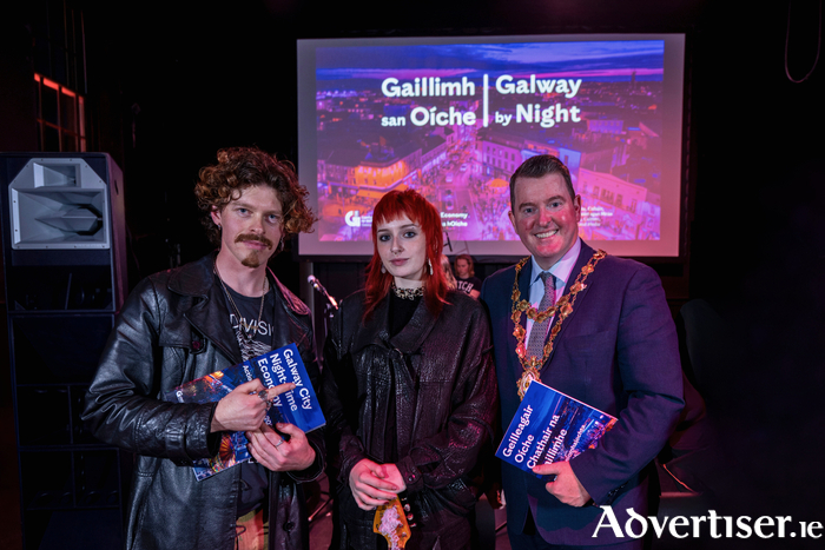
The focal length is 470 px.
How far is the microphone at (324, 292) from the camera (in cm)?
360.0
